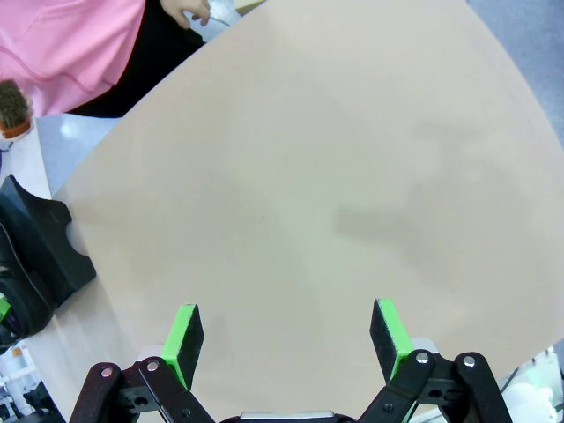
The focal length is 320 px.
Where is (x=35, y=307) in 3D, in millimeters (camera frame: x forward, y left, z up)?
(386, 392, -142)

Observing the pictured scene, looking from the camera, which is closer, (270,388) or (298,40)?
(298,40)

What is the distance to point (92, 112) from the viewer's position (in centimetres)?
63.8

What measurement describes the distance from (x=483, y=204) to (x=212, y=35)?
1275 mm

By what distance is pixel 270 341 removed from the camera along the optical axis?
40.5cm

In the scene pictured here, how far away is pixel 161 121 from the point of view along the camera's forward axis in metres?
0.44

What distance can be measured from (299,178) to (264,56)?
17.0 cm

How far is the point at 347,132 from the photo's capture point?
1.177 ft

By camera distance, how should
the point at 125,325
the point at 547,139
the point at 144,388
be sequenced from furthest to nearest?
1. the point at 125,325
2. the point at 547,139
3. the point at 144,388

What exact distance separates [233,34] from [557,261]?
1.712 feet

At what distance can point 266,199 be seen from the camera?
394mm

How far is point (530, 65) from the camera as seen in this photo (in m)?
0.96

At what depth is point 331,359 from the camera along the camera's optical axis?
1.249ft

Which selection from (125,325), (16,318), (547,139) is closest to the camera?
(547,139)

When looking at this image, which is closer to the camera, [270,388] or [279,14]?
[279,14]

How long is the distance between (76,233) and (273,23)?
49.5 cm

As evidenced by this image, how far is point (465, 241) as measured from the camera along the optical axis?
1.062 feet

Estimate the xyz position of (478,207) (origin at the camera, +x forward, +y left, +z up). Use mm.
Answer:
(317, -223, 12)

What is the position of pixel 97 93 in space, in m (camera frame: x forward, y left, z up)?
(0.537, 0.374, 0.252)

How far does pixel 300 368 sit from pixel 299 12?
1.559 feet

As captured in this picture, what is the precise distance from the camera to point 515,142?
0.970 ft

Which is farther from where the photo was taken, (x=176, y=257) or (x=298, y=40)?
(x=176, y=257)

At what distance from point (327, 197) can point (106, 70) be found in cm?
48.5
